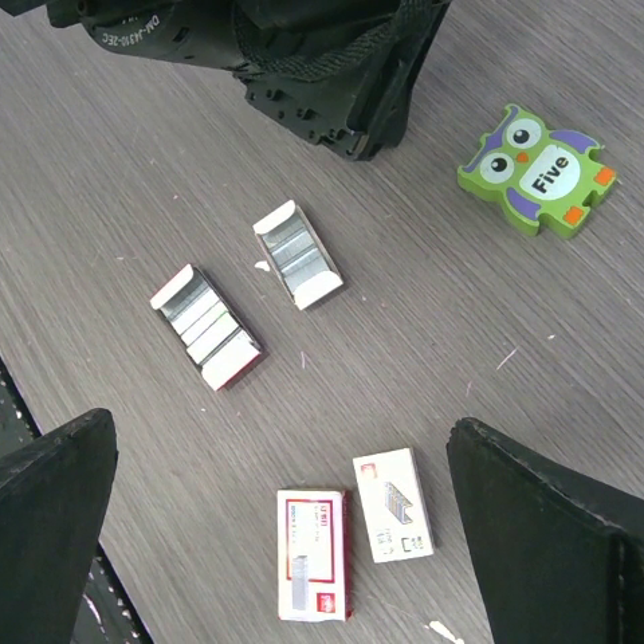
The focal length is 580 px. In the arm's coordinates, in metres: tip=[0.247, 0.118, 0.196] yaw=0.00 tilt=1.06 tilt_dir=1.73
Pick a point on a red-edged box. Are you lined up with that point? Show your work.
Red-edged box: at (310, 509)
Where the gripper would land if lowered straight down: (370, 411)
Offset right in the picture ≈ -0.032 m
Offset up in the picture ≈ -0.053 m
Picture right, in the arm's axes = (cos(yaw), sin(yaw)) = (cos(0.00), sin(0.00)) = (1.000, 0.000)
Picture up, in the arm's axes = (-sin(yaw), cos(yaw)) = (0.000, 1.000)
Move = offset right * picture right + offset up * picture up = -0.032 * (1.000, 0.000) + (-0.053) * (0.000, 1.000) = (-0.032, -0.053) m
Target = tip + move = (0.247, 0.118) + (-0.032, -0.053) = (0.215, 0.065) m
Length of the move = sqrt((-0.032)^2 + (-0.053)^2) = 0.062 m
Lined up (within 0.02 m)? 0.062 >= 0.02, so no
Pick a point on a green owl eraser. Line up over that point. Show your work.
Green owl eraser: at (535, 171)
Where the gripper would land if lowered straight down: (370, 411)
Offset right in the picture ≈ 0.094 m
Offset up in the picture ≈ 0.125 m
Picture right, in the arm's axes = (cos(yaw), sin(yaw)) = (cos(0.00), sin(0.00)) = (1.000, 0.000)
Picture up, in the arm's axes = (-sin(yaw), cos(yaw)) = (0.000, 1.000)
Move = offset right * picture right + offset up * picture up = 0.094 * (1.000, 0.000) + 0.125 * (0.000, 1.000) = (0.094, 0.125) m
Target = tip + move = (0.247, 0.118) + (0.094, 0.125) = (0.341, 0.243) m
Length of the move = sqrt(0.094^2 + 0.125^2) = 0.156 m
Already lined up (within 0.02 m)? 0.156 >= 0.02, so no
